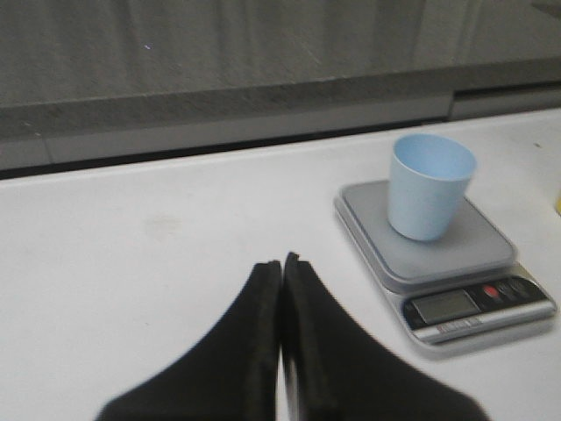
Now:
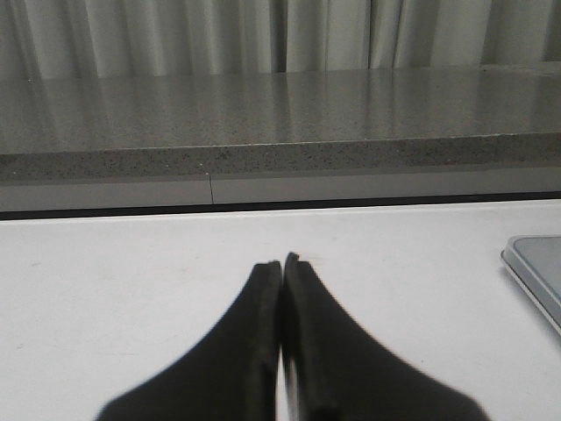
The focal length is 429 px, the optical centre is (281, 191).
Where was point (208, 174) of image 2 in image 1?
[38, 134]
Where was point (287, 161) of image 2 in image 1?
[130, 115]
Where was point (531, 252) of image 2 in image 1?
[354, 199]
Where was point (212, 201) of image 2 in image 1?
[51, 160]
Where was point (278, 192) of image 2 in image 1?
[125, 145]
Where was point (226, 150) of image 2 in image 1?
[55, 107]
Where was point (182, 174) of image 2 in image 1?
[6, 137]
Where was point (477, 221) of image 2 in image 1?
[317, 161]
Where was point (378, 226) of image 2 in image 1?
[230, 175]
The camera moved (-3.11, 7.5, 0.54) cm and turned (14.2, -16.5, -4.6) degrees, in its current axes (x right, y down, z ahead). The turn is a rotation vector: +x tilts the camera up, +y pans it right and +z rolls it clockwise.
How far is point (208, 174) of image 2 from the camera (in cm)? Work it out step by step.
Same point in image 1: (38, 134)
Lens distortion: small
With the camera's turn undone = (38, 134) rotated by (-14.2, 16.5, 4.6) degrees = (184, 229)
Disparity in y = 229 - 174 = 55 px
Pixels from centre = 229 - 191 = 38 px
Depth = (focal length * move down - pixels from centre * move ahead) / disparity = (429 * 7.5 - 38 * 0.54) / 55 = (3217.5 - 20.52) / 55 = 3196.98 / 55 = 58.1 cm
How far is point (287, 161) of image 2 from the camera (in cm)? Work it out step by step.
Same point in image 1: (130, 115)
Lens distortion: small
With the camera's turn undone = (130, 115) rotated by (-14.2, 16.5, 4.6) degrees = (263, 218)
Disparity in y = 218 - 161 = 57 px
Pixels from centre = 218 - 191 = 27 px
Depth = (focal length * move down - pixels from centre * move ahead) / disparity = (429 * 7.5 - 27 * 0.54) / 57 = (3217.5 - 14.58) / 57 = 3202.92 / 57 = 56.2 cm
